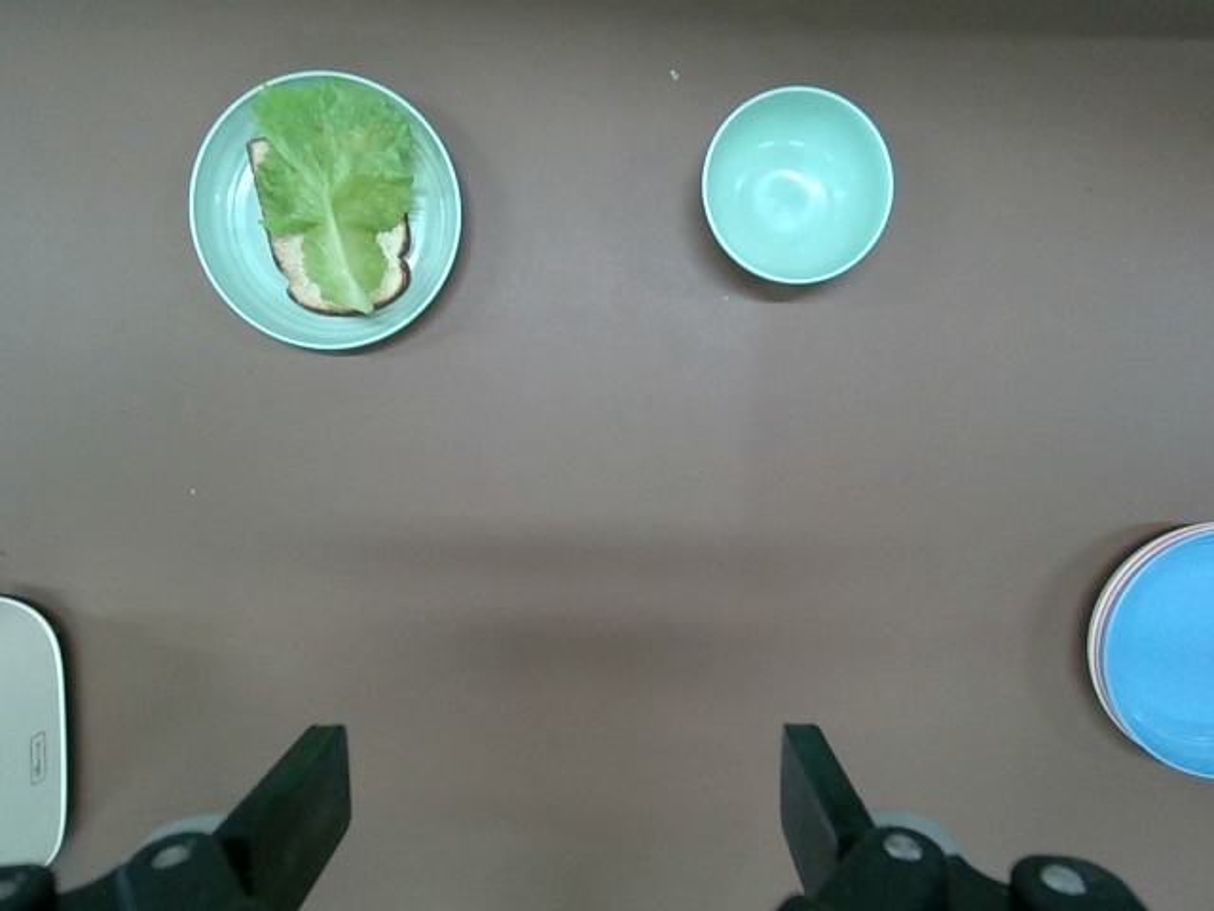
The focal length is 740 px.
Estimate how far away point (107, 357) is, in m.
0.572
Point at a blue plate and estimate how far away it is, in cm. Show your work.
Position in the image: (1167, 646)
Opposite edges: (1149, 541), (1149, 754)
Size in the image = 754 - 541 = 213 px
Actual size ≈ 16.8 cm
Depth = focal length · actual size / size in the image = 740 · 16.8 / 213 = 58.4 cm
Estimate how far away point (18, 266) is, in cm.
56.5
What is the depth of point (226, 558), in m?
0.588
